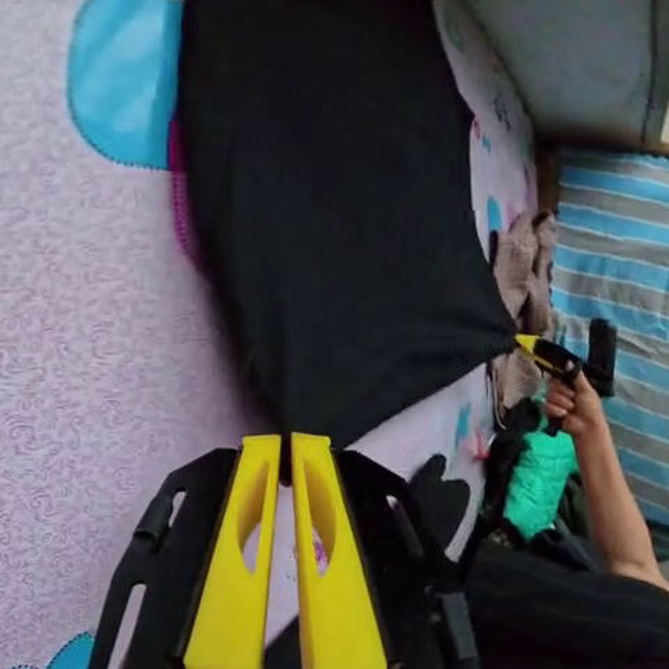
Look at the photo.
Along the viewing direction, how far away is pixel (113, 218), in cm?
16.9cm or so.
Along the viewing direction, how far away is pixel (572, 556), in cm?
70.3cm or so.
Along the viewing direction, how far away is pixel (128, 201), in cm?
17.5cm or so.
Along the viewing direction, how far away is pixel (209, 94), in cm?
20.2cm or so.
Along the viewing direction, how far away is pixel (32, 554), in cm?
12.9cm or so.
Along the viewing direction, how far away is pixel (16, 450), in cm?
12.9cm or so.
